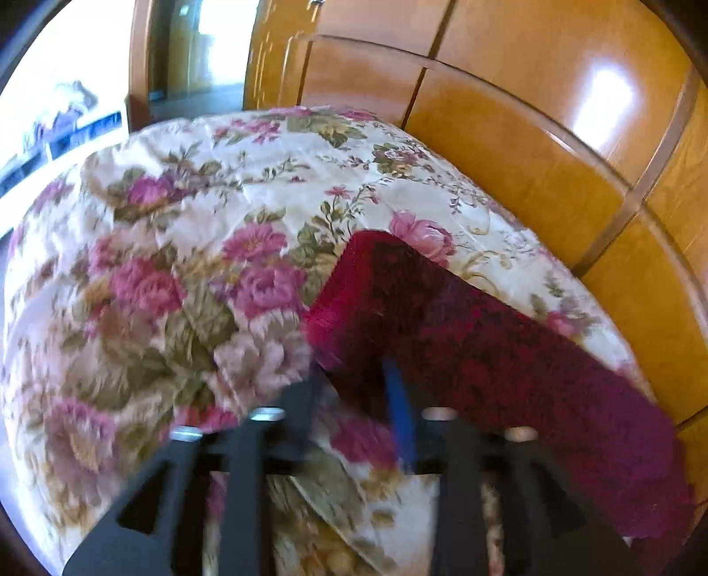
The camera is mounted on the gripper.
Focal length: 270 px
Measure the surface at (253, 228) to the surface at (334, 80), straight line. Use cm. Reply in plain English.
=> The 3D distance between the surface at (253, 228) and the surface at (334, 80) comes to 54.2 centimetres.
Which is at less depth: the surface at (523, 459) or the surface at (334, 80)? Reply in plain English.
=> Of the surface at (523, 459) and the surface at (334, 80), the camera is closer to the surface at (523, 459).
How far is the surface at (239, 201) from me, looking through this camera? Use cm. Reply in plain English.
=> The depth of the surface at (239, 201) is 18.6 centimetres.
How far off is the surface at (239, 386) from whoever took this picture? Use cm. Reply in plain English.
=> The z-distance from the camera to the surface at (239, 386) is 11.4 centimetres.
